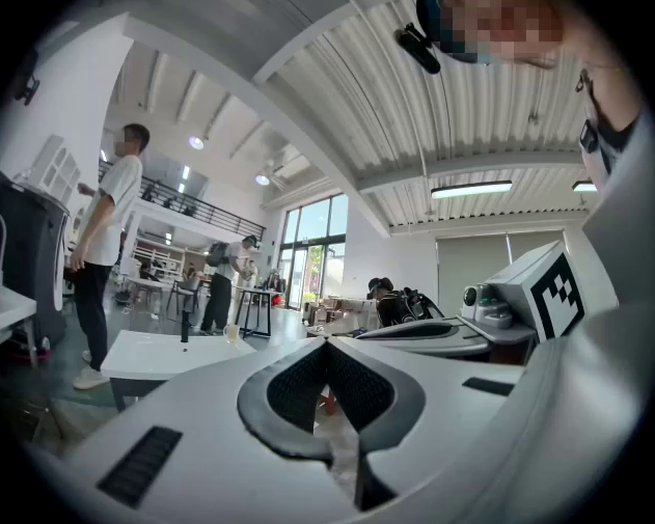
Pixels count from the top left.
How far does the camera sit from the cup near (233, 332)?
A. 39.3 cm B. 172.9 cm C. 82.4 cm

C. 82.4 cm

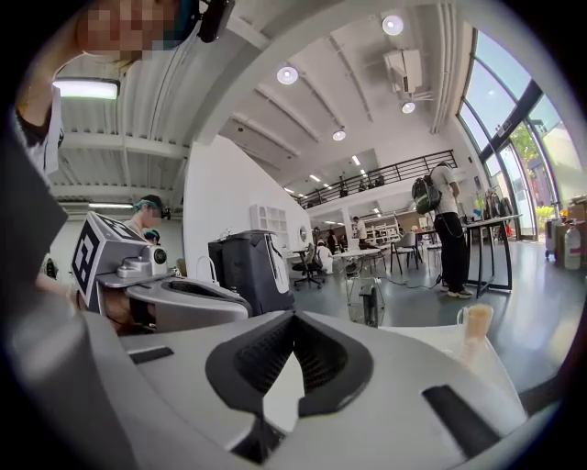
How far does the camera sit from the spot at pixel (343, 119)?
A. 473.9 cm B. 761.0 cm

A. 473.9 cm

